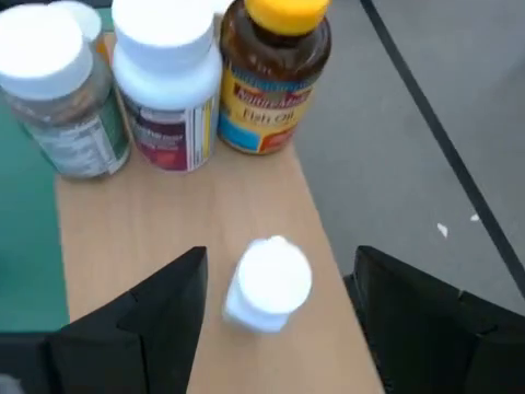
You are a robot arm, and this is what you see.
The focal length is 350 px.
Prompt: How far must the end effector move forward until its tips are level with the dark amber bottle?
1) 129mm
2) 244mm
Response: 1) 129mm

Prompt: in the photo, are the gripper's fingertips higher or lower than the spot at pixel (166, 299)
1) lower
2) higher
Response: 2) higher

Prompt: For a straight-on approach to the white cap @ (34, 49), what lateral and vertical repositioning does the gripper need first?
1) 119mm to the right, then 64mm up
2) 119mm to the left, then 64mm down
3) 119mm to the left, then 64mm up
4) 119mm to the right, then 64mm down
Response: 3) 119mm to the left, then 64mm up

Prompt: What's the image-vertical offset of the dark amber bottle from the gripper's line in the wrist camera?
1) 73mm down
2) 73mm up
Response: 2) 73mm up

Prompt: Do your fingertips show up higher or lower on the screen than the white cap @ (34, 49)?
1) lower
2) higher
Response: 1) lower

